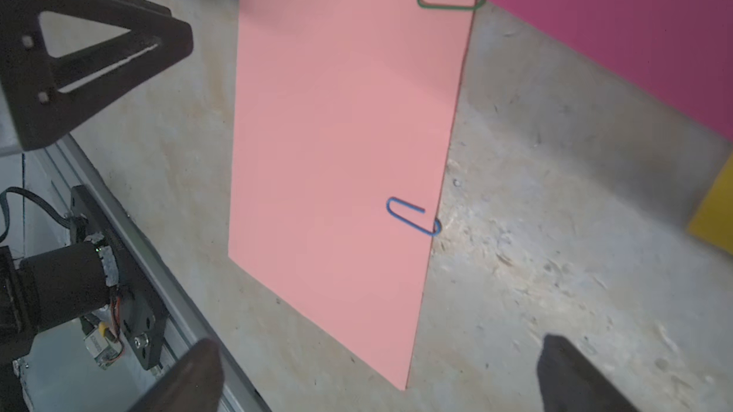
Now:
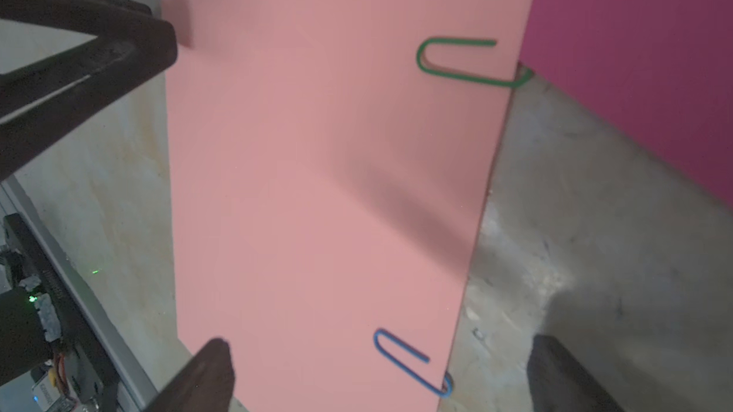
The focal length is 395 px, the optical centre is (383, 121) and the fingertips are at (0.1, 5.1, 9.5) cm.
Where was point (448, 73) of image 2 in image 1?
[436, 6]
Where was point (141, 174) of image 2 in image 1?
[207, 124]
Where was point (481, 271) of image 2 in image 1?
[457, 137]
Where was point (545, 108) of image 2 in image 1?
[493, 22]
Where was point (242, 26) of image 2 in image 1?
out of view
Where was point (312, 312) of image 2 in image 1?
[340, 199]
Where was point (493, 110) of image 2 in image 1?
[463, 26]
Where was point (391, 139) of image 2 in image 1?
[400, 56]
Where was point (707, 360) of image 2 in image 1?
[587, 160]
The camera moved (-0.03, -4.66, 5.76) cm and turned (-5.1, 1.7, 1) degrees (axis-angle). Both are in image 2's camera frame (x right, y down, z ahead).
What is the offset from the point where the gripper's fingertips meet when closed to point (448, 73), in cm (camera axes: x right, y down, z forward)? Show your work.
Match in image 1: (436, 6)
Lens distortion: small, but non-square pixels can throw off triangulation
Depth ≈ 9.9 cm
Right of the camera = (x - centre x) · depth / focal length = (448 - 383) · 9.9 / 395 = 1.6 cm
Down from the camera = (y - centre y) · depth / focal length = (73 - 121) · 9.9 / 395 = -1.2 cm
From the fingertips = (right, down, depth) - fingertips = (1.6, -1.2, 9.9) - (0.1, 5.1, 9.5) = (1.5, -6.3, 0.4) cm
Would closing now pinch that exact spot? no
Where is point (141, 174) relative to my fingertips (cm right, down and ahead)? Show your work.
Match in image 1: (207, 124)
Lens distortion: small
Without the rotation = (207, 124) rotated by (5.1, -1.7, -1) degrees = (192, 92)
Parallax in y = 92 - 174 = -82 px
Pixels from centre = 92 - 121 = -29 px
Depth = (focal length · move down - pixels from centre · move ahead) / parallax = (395 · (-4.66) - (-29) · 5.76) / (-82) = (-1840.7 - (-167.04)) / (-82) = -1673.66 / (-82) = 20.4 cm
Right of the camera ≈ -12.5 cm
Down from the camera ≈ 2.5 cm
From the fingertips = (right, down, depth) - fingertips = (-12.5, 2.5, 20.4) - (0.1, 5.1, 9.5) = (-12.6, -2.6, 10.9) cm
Would closing now pinch that exact spot? no
